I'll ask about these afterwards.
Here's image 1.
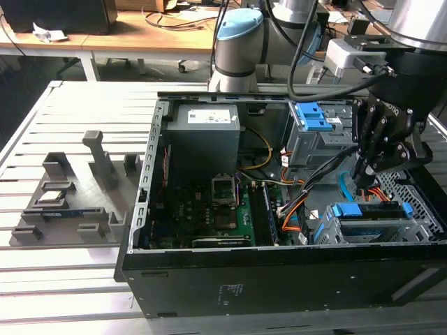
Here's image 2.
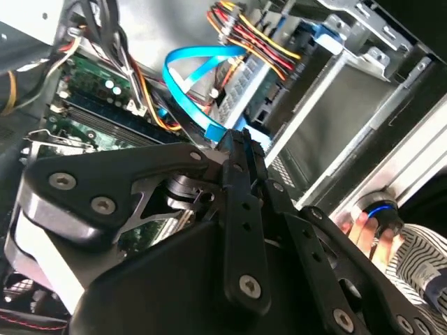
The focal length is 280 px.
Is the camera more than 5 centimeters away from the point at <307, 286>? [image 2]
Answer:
Yes
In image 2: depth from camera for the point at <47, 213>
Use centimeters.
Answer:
Along the camera's viewing axis, the point at <47, 213> is 7 centimeters out.
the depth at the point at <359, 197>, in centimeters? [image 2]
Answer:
The camera's distance to the point at <359, 197> comes out to 45 centimeters.
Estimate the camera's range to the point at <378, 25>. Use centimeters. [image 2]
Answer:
The photo places the point at <378, 25> at a depth of 15 centimeters.
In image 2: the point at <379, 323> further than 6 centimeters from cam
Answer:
Yes
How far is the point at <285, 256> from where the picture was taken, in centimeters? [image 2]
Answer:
In camera coordinates, the point at <285, 256> has a depth of 9 centimeters.
